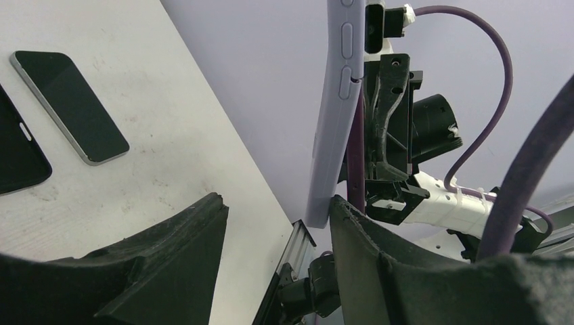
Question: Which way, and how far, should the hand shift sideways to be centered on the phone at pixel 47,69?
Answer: 281 mm to the left

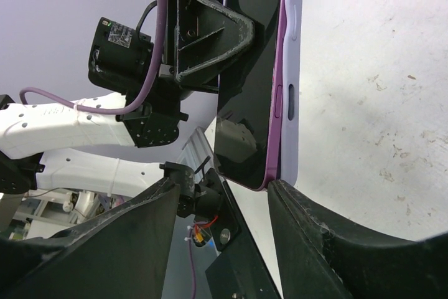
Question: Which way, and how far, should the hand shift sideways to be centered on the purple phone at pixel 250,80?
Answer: 17 mm to the right

